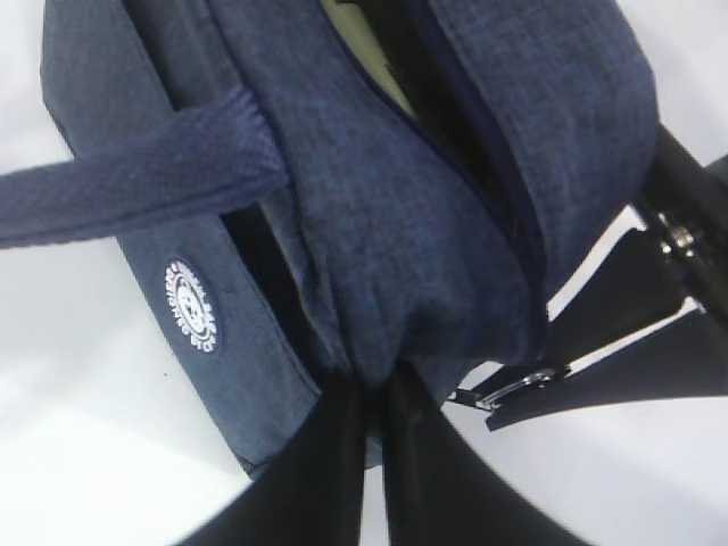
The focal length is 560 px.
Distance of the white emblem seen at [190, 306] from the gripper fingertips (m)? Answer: ~0.060 meters
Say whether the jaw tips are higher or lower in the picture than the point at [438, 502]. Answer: higher
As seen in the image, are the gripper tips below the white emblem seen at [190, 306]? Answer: yes
